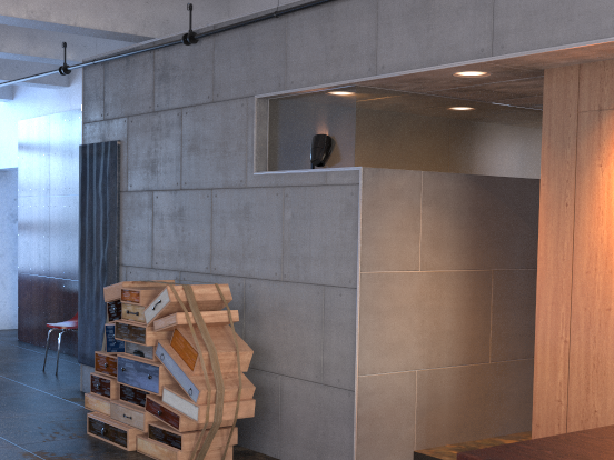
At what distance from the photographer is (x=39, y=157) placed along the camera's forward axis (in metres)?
13.6

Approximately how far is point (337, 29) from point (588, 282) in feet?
8.06

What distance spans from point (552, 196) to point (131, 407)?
3623 millimetres

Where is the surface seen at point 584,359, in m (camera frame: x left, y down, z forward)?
(-1.62, 0.75, 5.68)

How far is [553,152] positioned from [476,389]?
216 centimetres

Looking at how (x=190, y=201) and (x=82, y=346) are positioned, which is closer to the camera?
(x=190, y=201)

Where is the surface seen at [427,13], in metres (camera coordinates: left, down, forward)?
(-0.73, -1.31, 6.08)

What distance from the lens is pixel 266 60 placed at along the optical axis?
745 cm

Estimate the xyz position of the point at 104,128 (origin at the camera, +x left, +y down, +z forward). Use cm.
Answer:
(197, -98, 965)

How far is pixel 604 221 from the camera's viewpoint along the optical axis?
18.4 feet

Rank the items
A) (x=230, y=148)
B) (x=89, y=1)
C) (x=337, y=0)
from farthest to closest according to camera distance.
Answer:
(x=89, y=1) → (x=230, y=148) → (x=337, y=0)

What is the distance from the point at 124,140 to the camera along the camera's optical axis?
931 centimetres

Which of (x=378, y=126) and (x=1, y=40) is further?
(x=1, y=40)

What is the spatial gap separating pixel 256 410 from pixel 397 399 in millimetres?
1261

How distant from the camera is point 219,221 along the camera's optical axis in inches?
313

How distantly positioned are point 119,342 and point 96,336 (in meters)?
1.91

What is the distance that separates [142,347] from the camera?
24.7ft

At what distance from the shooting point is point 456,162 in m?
7.38

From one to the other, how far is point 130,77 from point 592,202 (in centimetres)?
498

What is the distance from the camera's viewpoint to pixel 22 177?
14051 mm

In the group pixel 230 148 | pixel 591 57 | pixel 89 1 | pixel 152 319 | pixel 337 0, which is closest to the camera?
pixel 591 57

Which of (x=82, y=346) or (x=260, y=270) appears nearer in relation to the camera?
(x=260, y=270)

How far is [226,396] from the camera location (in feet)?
22.7
